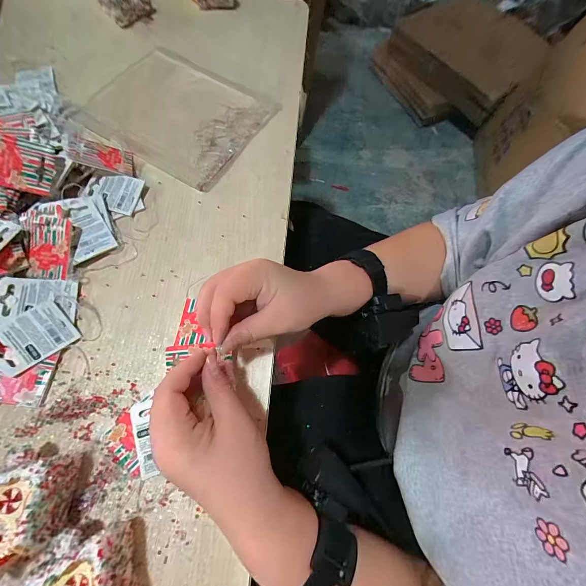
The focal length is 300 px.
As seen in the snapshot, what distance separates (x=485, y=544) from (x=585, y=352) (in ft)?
0.46

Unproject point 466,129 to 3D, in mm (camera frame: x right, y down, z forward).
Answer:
(747, -706, 1308)

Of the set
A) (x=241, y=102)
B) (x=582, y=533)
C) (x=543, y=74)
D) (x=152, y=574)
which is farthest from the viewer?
(x=543, y=74)

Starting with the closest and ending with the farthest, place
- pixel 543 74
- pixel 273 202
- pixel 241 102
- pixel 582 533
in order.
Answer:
pixel 582 533, pixel 273 202, pixel 241 102, pixel 543 74

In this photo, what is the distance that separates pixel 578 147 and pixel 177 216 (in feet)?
1.16

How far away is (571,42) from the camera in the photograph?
33.24 inches

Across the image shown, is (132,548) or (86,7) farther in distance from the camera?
(86,7)

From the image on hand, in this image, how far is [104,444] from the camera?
25.4 cm

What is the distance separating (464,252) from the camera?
0.957 ft

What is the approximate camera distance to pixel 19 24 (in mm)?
457

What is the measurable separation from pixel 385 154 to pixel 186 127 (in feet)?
3.57

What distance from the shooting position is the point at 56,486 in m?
0.22

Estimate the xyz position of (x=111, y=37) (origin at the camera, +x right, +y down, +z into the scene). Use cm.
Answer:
(-26.9, -37.9, 45.0)

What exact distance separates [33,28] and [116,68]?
0.12m

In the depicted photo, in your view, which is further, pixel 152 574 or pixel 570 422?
pixel 152 574

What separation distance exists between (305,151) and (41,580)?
1.28m

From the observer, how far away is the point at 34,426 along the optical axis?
0.850ft

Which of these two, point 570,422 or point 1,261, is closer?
point 570,422

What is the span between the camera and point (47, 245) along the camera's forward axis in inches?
11.75

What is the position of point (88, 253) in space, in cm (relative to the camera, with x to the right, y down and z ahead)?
(-20.9, -4.1, 31.1)

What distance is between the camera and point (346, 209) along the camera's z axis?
118.9 centimetres

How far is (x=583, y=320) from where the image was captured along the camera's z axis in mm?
183

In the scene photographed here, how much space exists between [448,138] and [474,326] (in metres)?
1.36
